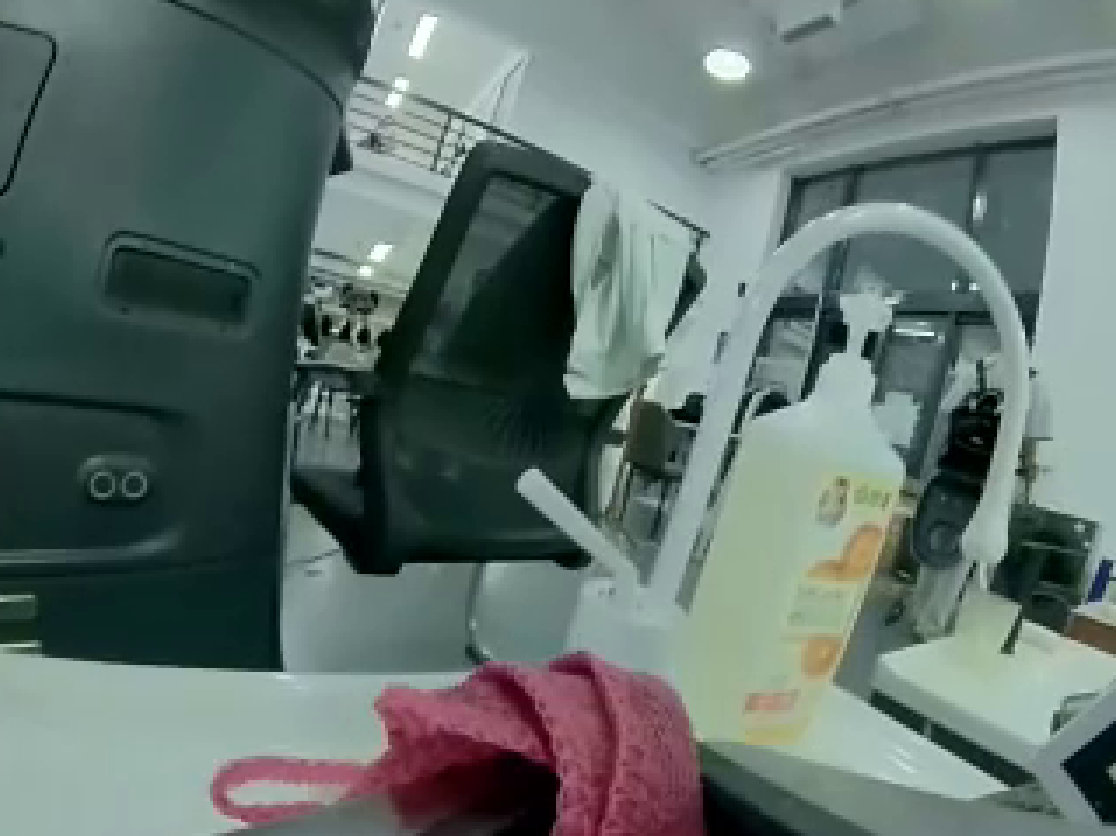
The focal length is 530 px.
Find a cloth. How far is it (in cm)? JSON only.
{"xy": [627, 246], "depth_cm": 67.8}
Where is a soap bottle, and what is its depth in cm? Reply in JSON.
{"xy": [809, 508], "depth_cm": 28.7}
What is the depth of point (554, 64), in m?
5.024
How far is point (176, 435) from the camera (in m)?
0.355
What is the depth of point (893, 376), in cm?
512.7
